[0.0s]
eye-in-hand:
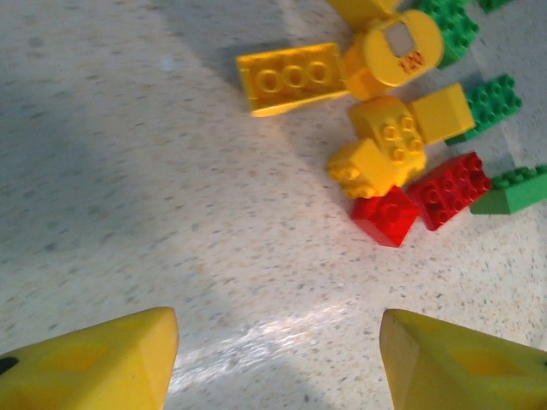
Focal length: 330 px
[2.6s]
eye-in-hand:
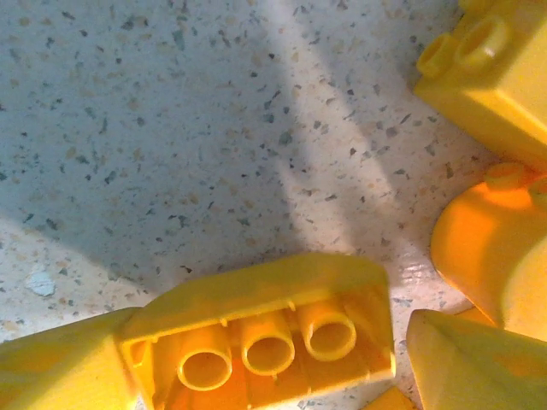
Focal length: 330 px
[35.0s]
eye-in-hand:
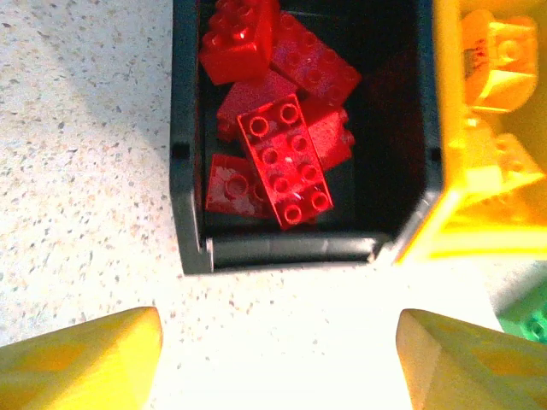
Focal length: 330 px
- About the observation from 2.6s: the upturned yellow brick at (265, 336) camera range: 8 centimeters
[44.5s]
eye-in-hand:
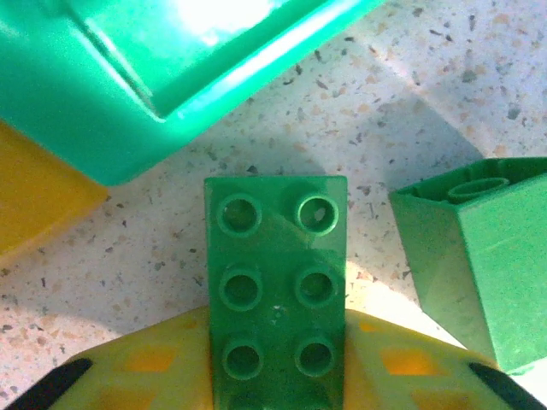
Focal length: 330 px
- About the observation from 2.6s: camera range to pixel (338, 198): 10 centimeters
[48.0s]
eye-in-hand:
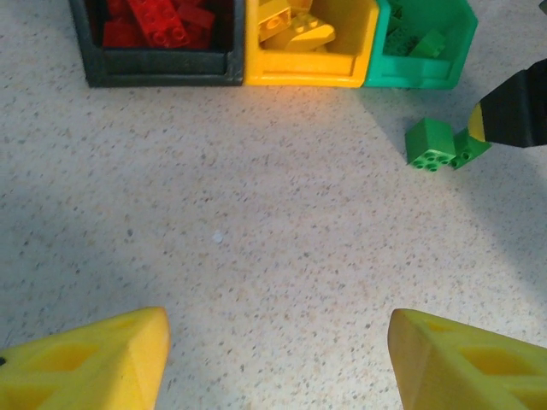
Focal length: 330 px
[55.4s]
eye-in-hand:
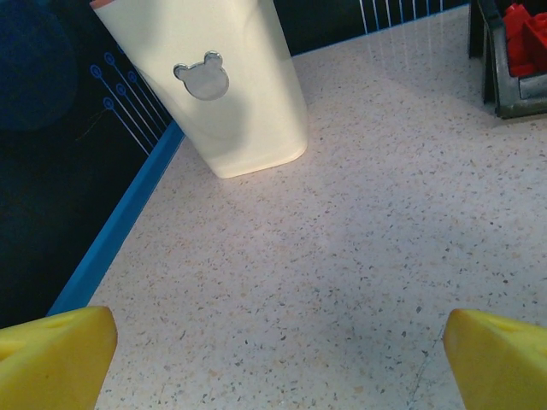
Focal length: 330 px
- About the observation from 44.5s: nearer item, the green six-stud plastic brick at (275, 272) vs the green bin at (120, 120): The green bin
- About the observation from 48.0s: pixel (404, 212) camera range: 32 centimeters
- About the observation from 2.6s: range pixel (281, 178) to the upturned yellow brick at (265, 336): 4 centimeters
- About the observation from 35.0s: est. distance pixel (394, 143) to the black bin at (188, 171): 11 centimeters
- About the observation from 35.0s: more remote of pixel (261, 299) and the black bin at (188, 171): Pixel (261, 299)
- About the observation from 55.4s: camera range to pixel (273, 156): 36 centimeters
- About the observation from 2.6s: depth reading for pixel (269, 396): 9 centimeters
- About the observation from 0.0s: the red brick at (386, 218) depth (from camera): 21 centimeters
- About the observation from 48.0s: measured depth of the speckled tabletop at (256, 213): 27 centimeters
